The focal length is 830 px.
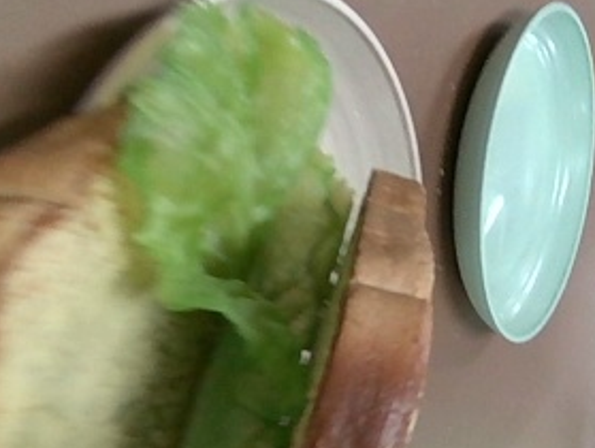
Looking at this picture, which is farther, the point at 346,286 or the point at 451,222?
the point at 451,222

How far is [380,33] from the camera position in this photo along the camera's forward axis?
0.357 m

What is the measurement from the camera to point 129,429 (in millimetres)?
183

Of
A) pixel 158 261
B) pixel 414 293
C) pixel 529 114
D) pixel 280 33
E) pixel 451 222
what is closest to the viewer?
pixel 414 293

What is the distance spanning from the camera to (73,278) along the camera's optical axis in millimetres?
160

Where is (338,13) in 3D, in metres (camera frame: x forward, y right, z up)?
(0.284, 0.014, 0.071)

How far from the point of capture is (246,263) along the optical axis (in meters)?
0.207

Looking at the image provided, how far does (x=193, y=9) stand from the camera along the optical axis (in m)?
0.199

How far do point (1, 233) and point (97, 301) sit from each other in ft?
0.084

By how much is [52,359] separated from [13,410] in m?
0.012

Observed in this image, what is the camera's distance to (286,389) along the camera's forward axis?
196 mm

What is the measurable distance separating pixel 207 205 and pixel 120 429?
53 millimetres

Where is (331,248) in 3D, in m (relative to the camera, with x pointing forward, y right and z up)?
(0.222, 0.010, -0.007)

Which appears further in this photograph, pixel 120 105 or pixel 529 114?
pixel 529 114

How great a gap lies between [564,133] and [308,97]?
37.6 centimetres

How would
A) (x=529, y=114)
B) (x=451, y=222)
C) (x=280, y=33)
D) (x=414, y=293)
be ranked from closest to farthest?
(x=414, y=293) < (x=280, y=33) < (x=451, y=222) < (x=529, y=114)

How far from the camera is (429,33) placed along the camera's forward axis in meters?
0.395

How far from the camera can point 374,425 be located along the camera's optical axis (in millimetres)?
141

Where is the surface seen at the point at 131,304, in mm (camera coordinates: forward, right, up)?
(177, -34, -17)

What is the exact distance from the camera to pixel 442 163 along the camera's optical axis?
0.426 meters

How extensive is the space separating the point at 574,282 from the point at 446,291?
276mm

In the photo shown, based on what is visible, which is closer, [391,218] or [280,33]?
[391,218]
